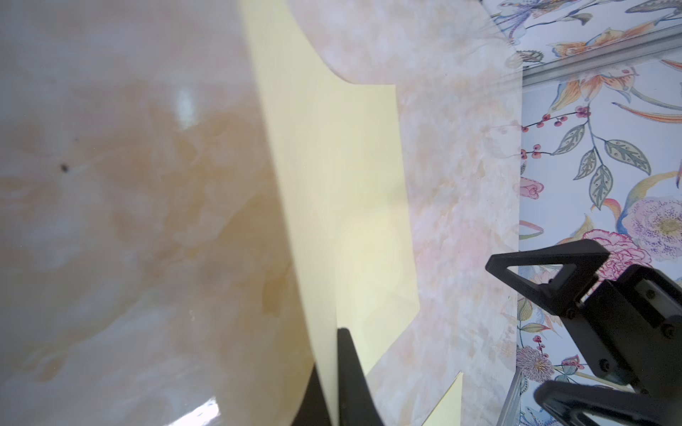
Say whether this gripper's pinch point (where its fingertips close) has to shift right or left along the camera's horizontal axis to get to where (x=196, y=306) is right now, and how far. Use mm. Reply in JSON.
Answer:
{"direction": "left", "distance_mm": 60}

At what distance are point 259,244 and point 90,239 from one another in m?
0.059

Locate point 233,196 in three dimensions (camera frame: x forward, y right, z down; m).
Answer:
(0.110, -0.048, -0.005)

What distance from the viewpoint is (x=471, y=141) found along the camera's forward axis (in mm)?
322

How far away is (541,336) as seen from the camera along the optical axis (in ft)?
2.083

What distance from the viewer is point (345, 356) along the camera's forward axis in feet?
0.252

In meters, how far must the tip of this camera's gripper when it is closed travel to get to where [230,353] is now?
0.055

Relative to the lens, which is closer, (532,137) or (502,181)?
(502,181)

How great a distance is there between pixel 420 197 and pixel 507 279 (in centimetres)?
9.3

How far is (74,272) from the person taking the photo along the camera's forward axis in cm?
7.6

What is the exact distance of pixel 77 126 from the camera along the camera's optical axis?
0.247ft

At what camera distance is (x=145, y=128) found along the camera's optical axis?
8.7 centimetres

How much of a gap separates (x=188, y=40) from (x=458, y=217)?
0.305 m

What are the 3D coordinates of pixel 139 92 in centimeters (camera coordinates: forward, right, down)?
(8.5, -7.1, -3.9)

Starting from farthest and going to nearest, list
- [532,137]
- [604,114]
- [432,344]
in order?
[532,137] → [604,114] → [432,344]

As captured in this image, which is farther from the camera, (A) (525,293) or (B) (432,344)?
(B) (432,344)

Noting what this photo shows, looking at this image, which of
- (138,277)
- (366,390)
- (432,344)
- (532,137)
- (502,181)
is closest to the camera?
(366,390)

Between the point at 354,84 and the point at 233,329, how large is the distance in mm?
153

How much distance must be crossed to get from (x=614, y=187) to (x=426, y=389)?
60.3cm

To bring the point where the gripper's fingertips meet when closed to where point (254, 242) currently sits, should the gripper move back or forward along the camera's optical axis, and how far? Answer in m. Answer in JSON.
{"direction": "forward", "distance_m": 0.022}

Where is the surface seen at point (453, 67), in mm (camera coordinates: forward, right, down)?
(274, 132, -151)

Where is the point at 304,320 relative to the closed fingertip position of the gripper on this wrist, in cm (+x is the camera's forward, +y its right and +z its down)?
(4.5, -2.0, 1.1)

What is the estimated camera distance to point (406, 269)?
221 millimetres

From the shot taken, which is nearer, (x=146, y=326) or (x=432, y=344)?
(x=146, y=326)

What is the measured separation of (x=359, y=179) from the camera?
0.169 metres

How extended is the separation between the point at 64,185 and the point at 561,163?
798mm

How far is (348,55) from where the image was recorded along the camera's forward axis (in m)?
0.157
